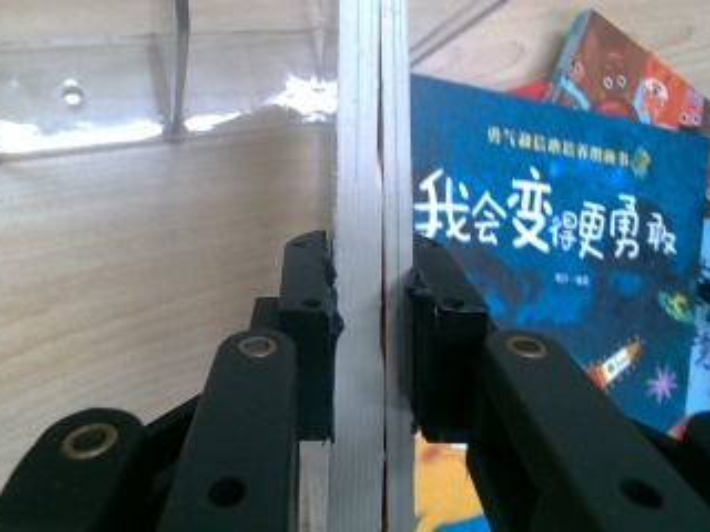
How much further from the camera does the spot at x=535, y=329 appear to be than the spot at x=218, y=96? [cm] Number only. 3.5
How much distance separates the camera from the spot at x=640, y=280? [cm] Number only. 28.4
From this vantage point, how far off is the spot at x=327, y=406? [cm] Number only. 8.5
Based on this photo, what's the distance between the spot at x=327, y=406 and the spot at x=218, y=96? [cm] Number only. 18.5
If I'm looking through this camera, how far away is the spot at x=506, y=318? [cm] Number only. 25.2
